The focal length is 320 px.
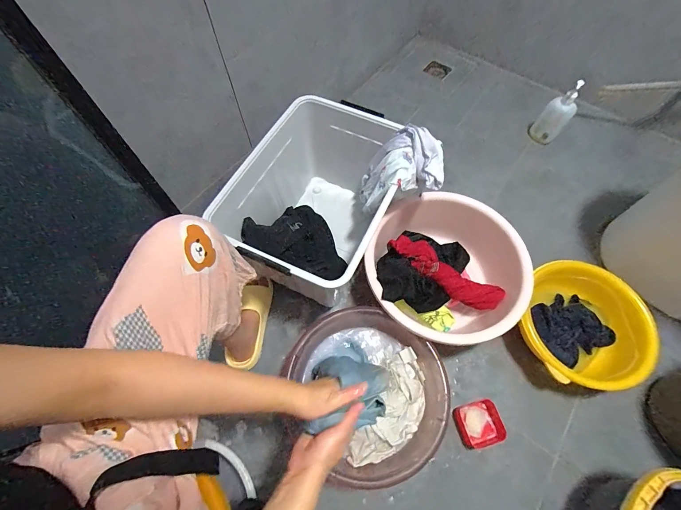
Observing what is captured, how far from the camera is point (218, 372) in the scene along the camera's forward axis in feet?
1.331

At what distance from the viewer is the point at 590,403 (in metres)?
0.747

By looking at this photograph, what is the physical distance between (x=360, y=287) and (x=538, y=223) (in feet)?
1.971

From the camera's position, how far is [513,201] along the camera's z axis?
1.000 meters

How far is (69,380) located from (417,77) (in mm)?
1371

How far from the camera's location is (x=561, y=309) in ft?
2.720

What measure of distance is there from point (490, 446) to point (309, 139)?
87.2 centimetres

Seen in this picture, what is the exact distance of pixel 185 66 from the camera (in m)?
0.621

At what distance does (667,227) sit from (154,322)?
117.8 cm

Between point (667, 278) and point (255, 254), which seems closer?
point (255, 254)

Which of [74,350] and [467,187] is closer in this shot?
[74,350]

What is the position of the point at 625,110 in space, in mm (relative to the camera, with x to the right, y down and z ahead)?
(980, -496, 1082)

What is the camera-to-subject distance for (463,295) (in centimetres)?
76.1

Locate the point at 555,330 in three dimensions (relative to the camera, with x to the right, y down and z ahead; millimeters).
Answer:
(555, 195, 814)

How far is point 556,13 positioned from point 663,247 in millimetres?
861

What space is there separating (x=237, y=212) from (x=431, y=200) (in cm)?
49.8

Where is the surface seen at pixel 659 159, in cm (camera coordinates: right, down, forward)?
(112.6, -33.8, 111.1)

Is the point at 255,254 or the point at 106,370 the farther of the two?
the point at 255,254

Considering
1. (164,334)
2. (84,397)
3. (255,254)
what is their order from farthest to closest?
(255,254), (164,334), (84,397)

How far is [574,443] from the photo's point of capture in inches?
28.23

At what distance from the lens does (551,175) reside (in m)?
1.093

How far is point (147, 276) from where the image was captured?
393 millimetres

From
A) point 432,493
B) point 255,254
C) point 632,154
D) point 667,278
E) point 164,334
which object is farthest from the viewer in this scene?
point 632,154
